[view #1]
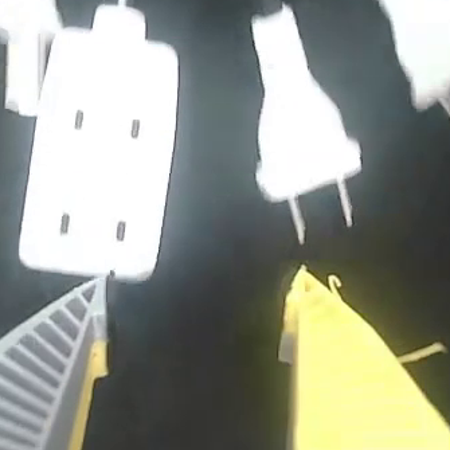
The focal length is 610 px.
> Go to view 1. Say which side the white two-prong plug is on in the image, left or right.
Right.
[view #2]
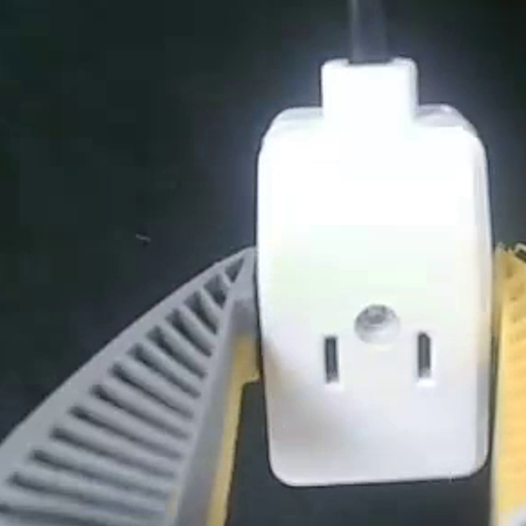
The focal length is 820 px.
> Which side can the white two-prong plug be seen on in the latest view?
Right.
